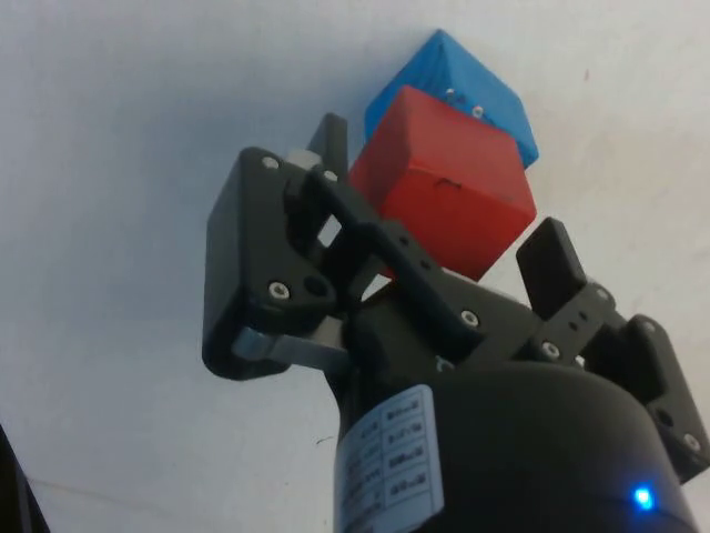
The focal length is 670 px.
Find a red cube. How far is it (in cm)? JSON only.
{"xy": [439, 171], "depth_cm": 21.3}
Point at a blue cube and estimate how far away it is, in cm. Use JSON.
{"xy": [442, 69], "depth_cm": 25.9}
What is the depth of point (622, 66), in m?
0.29
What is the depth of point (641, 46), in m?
0.29
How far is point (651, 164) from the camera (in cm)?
32.8
